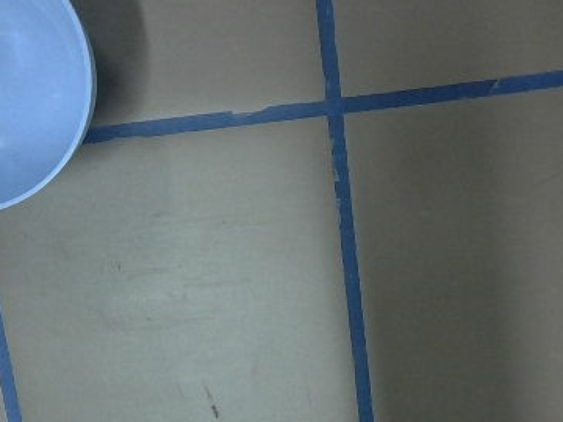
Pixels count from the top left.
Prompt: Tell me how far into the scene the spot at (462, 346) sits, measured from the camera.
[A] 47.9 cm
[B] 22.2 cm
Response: A

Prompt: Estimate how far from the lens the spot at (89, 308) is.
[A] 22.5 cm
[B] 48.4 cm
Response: B

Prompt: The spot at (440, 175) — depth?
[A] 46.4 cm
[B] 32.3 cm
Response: A

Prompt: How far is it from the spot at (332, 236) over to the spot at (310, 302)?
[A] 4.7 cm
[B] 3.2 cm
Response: A

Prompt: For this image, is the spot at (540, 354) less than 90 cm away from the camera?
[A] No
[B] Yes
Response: B

